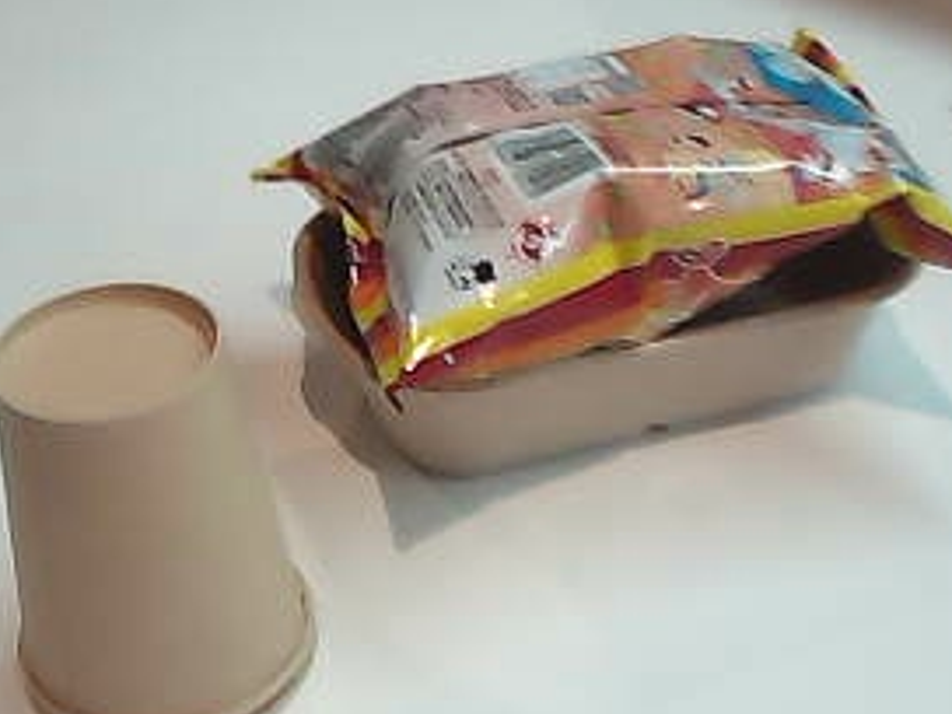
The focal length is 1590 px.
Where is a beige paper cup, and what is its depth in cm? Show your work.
Pixel: (159, 593)
Edges: (14, 550), (269, 487)
Apparent size = √((269 − 14)² + (550 − 487)²) = 263 px
Real size ≈ 6.1 cm
Depth = focal length × real size / apparent size = 1590 × 6.1 / 263 = 36.9 cm
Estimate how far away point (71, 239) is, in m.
0.585
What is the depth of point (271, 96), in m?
0.665
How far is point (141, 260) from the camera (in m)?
0.572
